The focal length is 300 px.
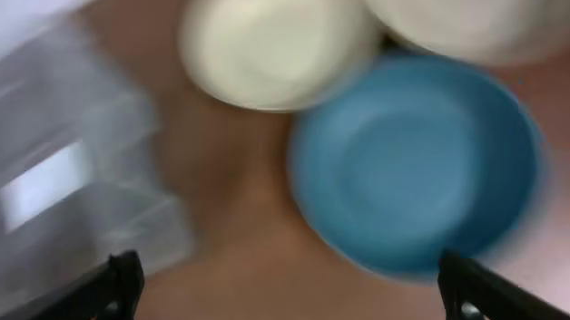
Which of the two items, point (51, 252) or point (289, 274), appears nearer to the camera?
point (289, 274)

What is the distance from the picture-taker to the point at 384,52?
0.331 m

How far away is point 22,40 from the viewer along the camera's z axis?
0.492 metres

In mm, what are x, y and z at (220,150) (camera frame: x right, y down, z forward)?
(-77, -11, 351)

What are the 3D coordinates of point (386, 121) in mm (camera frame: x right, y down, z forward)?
(106, -41, 309)

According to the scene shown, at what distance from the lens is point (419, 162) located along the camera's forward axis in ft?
0.965

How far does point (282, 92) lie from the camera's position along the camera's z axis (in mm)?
349

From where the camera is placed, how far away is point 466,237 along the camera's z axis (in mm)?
266

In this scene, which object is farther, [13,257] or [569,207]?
[13,257]

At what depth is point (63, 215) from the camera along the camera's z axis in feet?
1.264

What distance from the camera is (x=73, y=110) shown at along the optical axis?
42.5 cm

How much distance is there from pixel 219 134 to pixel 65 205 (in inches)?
9.19

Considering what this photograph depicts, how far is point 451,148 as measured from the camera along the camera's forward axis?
11.40 inches

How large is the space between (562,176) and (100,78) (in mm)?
562

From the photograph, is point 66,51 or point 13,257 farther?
point 66,51

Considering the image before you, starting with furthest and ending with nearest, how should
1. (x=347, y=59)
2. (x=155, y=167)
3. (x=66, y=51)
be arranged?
(x=66, y=51) → (x=155, y=167) → (x=347, y=59)

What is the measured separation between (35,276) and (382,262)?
0.426 meters

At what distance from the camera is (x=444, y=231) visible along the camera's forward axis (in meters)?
0.275

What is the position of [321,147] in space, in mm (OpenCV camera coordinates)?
(39, -13, 310)

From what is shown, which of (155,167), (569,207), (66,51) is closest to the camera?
(569,207)

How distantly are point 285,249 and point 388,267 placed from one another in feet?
0.334

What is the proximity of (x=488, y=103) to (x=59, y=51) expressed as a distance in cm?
59.5

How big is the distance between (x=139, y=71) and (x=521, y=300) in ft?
1.512
